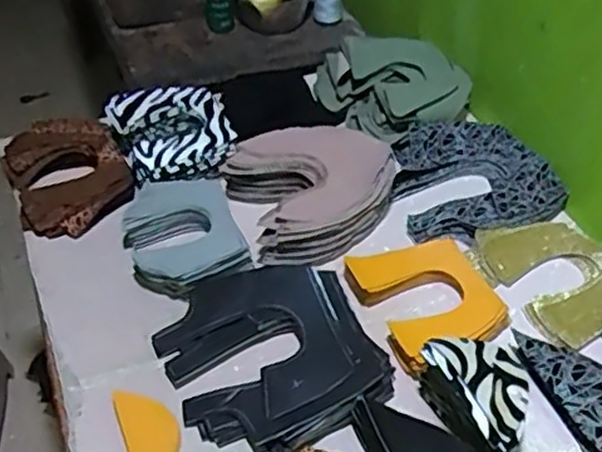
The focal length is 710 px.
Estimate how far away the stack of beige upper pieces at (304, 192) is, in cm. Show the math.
Edges: (221, 172), (397, 172)
Real size ~ 20.6 cm
Apparent size = 397 - 221 = 176 px
Distance from the camera = focal length * real size / apparent size = 710 * 20.6 / 176 = 83.1 cm
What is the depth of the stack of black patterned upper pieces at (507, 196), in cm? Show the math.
Edges: (393, 187), (566, 188)
Real size ~ 20.9 cm
Apparent size = sqrt((566 - 393)**2 + (188 - 187)**2) = 173 px
Distance from the camera = focal length * real size / apparent size = 710 * 20.9 / 173 = 85.8 cm
